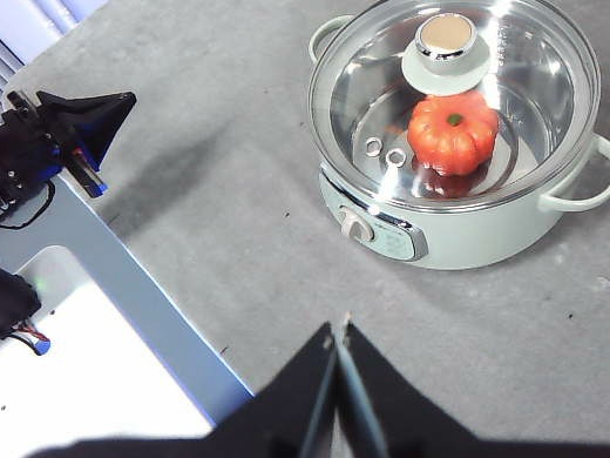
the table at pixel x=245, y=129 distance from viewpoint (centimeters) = 65
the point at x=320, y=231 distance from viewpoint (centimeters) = 56
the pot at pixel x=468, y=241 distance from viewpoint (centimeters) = 43
